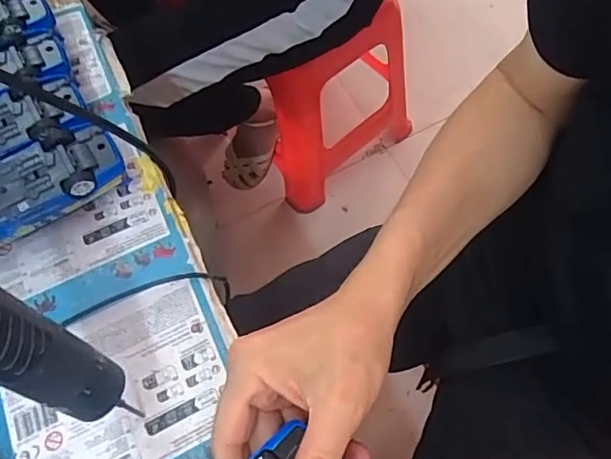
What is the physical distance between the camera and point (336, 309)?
1.006ft

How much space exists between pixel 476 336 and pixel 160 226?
297mm

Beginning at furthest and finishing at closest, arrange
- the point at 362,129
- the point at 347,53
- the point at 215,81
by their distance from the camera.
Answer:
1. the point at 362,129
2. the point at 347,53
3. the point at 215,81

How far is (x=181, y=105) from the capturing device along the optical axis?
0.778 metres

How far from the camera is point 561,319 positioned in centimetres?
42.9

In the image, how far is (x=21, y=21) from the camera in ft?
1.448

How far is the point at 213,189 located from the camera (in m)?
1.158

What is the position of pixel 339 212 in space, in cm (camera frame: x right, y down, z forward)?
(8.4, -4.3, 123.8)

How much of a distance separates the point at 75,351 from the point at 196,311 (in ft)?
0.322

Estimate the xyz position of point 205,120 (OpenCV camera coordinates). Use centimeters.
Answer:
(-16.6, -18.6, 88.1)

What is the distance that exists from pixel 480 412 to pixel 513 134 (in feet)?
0.833

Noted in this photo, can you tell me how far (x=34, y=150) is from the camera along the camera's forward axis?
38.6cm

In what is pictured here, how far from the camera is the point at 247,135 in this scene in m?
1.095

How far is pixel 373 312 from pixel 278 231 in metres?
0.902

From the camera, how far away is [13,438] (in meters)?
0.350

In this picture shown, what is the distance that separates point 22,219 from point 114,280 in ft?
0.241

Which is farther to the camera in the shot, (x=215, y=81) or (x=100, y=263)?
(x=215, y=81)

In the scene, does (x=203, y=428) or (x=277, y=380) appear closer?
(x=277, y=380)

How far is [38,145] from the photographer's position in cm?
38.7

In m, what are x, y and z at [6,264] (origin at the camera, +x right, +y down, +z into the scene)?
(-0.213, 0.024, 0.394)

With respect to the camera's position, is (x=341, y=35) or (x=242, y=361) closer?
(x=242, y=361)

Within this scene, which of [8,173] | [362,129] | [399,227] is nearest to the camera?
[399,227]

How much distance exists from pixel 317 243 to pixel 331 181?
162mm
